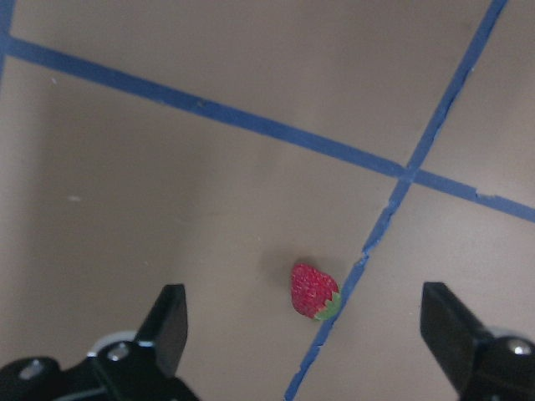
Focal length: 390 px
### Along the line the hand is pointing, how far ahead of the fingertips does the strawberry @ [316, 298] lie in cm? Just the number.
8.2

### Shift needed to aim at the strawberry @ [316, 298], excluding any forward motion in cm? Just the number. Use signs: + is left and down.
[-1.3, 4.2]

